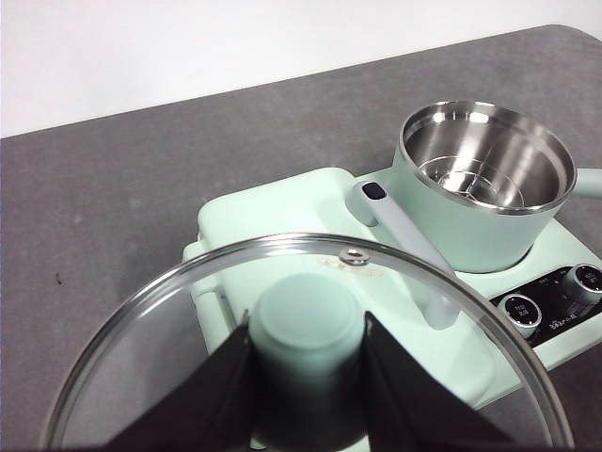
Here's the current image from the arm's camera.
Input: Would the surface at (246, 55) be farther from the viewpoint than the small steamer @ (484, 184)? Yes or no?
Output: yes
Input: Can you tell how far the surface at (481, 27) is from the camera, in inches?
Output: 33.6 in
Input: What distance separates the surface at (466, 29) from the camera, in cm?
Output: 84.1 cm
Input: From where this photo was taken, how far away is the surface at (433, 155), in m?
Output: 0.453 m
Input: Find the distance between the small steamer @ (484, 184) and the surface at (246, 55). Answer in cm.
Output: 42.1 cm
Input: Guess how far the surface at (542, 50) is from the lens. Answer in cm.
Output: 84.9 cm
